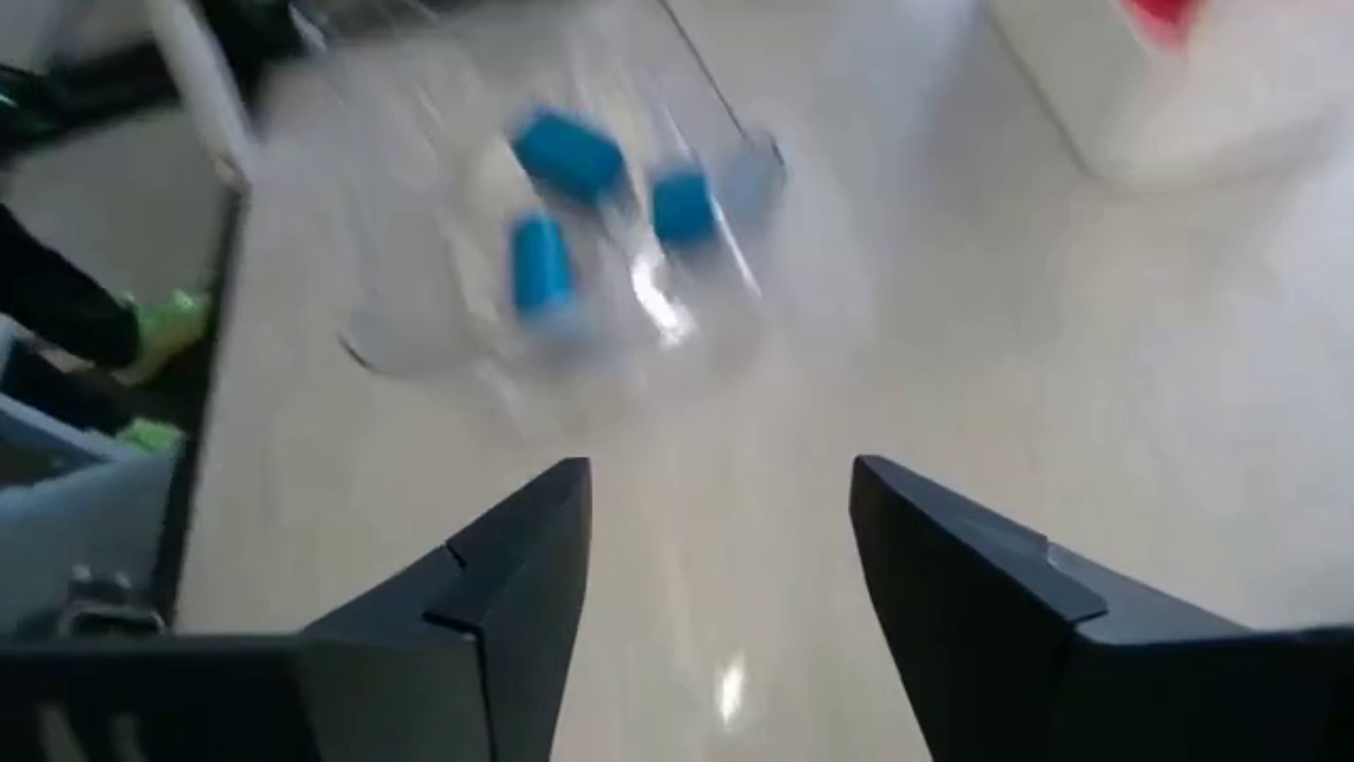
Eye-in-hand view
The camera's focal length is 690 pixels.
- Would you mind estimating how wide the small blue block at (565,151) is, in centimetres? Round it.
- 4 centimetres
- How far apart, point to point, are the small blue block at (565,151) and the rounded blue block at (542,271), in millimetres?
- 77 millimetres
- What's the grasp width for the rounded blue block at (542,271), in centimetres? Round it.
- 3 centimetres
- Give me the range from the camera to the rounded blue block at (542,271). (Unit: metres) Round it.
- 0.33 metres
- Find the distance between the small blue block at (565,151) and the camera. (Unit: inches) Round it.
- 14 inches
